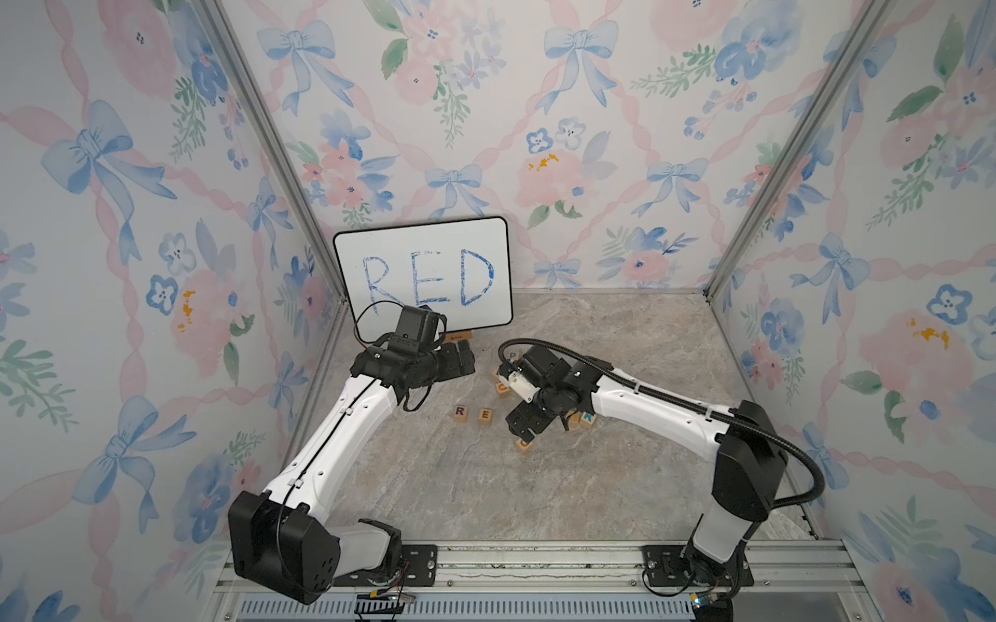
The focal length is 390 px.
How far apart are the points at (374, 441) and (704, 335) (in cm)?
94.9
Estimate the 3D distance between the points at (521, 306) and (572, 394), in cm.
64.5
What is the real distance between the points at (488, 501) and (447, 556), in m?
0.132
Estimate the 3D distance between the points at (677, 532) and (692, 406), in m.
0.449
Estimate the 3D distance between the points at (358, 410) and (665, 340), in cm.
90.9
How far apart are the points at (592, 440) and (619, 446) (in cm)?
6.5
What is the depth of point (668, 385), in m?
1.028
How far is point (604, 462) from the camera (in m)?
0.895
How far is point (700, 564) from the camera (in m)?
0.656
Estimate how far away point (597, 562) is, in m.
0.772
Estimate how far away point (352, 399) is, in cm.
50.0
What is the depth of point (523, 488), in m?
0.856
